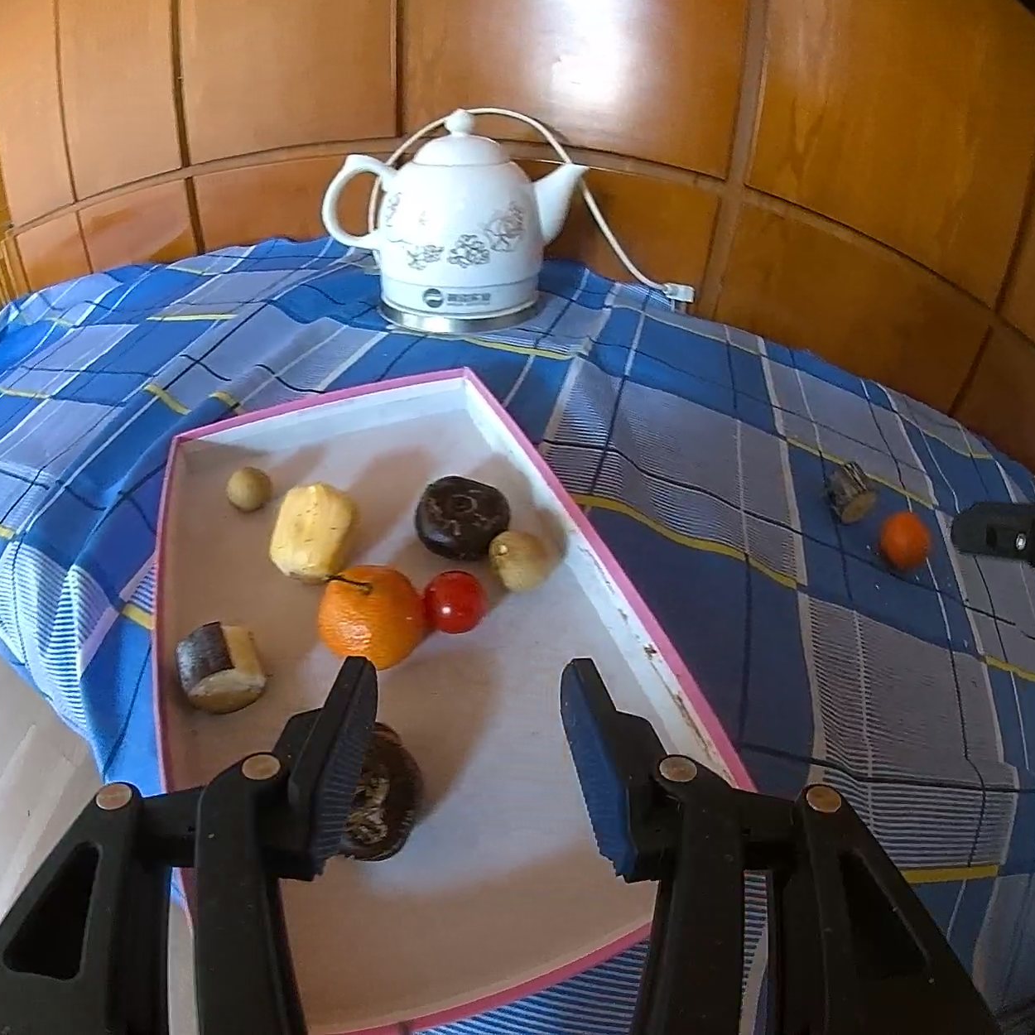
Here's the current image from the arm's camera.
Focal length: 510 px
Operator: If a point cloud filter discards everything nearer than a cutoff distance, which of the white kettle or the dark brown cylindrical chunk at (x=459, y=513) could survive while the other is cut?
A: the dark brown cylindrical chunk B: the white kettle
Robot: B
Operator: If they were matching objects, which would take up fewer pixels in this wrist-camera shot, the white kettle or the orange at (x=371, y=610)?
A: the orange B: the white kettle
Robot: B
